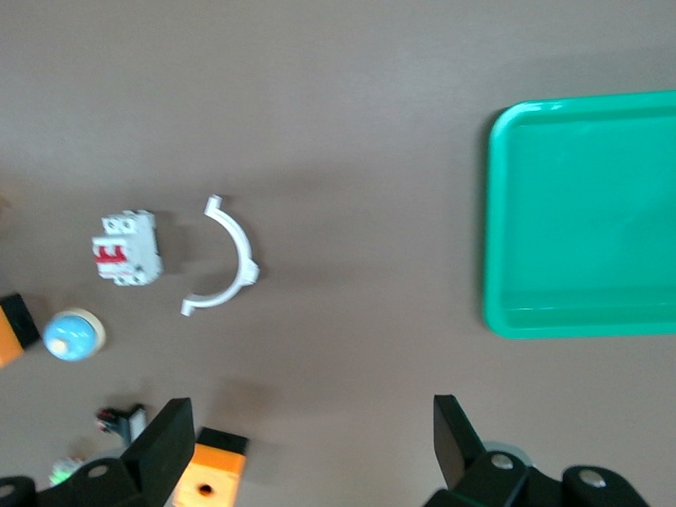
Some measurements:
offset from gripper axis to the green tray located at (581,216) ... 28.5 cm right / 6.9 cm up
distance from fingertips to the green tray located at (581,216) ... 42.1 cm
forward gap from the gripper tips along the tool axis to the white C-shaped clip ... 31.7 cm
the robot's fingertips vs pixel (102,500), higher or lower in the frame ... higher
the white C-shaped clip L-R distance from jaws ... 9.4 cm left
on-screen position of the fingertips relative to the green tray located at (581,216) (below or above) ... below
